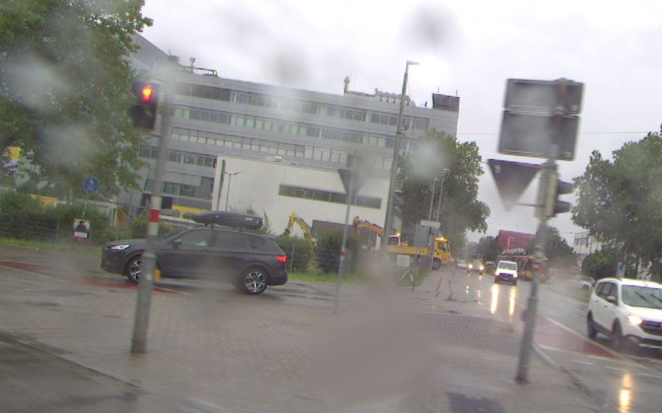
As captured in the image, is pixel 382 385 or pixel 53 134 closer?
pixel 382 385

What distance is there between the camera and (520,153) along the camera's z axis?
10.3 meters

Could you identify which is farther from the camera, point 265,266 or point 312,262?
point 312,262

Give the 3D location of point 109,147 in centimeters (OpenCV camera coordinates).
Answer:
(-1094, -273, 3864)

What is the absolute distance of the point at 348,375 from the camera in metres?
8.66

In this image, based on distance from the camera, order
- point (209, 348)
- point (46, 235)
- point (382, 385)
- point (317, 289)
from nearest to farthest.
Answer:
point (382, 385), point (209, 348), point (317, 289), point (46, 235)

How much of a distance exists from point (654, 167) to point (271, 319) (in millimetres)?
72374

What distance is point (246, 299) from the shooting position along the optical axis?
17.9m

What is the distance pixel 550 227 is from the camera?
984 cm

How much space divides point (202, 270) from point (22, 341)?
32.3 ft

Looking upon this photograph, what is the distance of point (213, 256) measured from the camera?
62.4 ft

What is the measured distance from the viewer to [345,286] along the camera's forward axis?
27.6 metres

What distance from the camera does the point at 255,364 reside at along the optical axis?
29.2ft

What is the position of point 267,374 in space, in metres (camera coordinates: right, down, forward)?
(-0.73, 1.93, 8.42)

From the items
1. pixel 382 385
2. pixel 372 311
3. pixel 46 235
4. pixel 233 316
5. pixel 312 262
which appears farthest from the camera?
pixel 46 235

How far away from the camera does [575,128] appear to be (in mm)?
9921

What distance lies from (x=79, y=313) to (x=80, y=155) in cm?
2643

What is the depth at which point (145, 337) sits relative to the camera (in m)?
8.81

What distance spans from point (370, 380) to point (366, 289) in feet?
62.8

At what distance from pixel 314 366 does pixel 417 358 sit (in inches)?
91.5

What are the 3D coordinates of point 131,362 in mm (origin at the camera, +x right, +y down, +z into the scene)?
(-2192, 1706, 8273)

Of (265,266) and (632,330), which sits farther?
(265,266)

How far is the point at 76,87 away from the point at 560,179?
1214 inches
